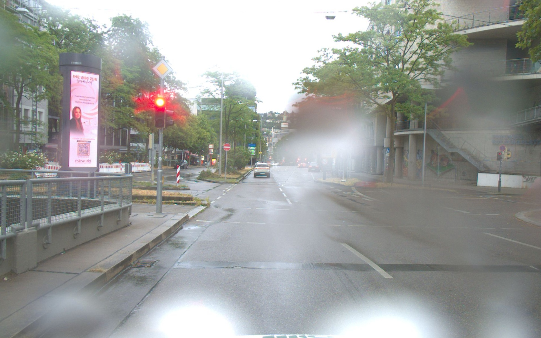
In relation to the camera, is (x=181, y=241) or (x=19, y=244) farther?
(x=181, y=241)

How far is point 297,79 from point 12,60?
81.3 feet

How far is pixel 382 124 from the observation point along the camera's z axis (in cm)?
6613

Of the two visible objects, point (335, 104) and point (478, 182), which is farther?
point (335, 104)

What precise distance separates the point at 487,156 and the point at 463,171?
8.39ft

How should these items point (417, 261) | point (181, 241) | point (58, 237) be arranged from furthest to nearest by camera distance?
point (181, 241) > point (417, 261) > point (58, 237)

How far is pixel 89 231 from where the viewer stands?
7994 millimetres

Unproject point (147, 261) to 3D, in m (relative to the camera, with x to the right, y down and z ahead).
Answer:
(-2.05, 1.46, 7.33)

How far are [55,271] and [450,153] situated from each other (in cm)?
4203

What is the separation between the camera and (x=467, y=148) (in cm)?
4141

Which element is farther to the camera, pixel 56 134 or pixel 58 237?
pixel 56 134

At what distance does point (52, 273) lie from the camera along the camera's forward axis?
587 centimetres

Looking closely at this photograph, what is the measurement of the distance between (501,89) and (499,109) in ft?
24.6

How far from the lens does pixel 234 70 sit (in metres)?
47.0

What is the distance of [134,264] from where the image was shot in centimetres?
708

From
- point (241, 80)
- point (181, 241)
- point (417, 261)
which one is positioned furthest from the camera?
point (241, 80)

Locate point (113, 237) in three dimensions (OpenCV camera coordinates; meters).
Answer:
(-3.01, 1.27, 8.49)

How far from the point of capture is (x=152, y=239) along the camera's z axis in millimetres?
8589

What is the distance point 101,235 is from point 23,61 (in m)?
24.5

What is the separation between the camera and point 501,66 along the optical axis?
41.7 m

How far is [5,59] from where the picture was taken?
29159 mm

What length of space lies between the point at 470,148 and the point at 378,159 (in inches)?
1019

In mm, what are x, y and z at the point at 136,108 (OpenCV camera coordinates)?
(-18707, -7384, 61381)
